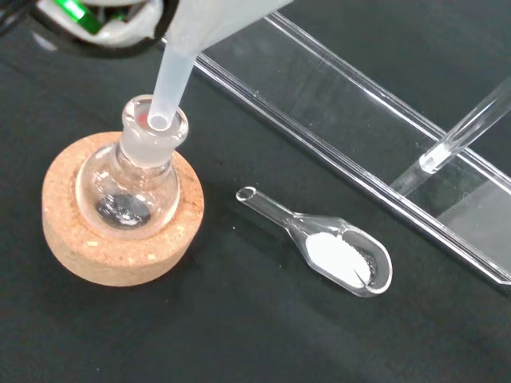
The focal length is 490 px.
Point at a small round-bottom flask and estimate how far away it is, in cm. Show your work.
Pixel: (126, 183)
Edges: (86, 161), (174, 172)
Size in pixels = √((174 − 86)² + (172 − 161)²) = 89 px
True size ≈ 4.2 cm
Depth = focal length × true size / size in pixels = 490 × 4.2 / 89 = 23.1 cm
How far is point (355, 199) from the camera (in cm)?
34.4
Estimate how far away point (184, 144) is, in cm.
31.5
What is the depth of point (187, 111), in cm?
32.9
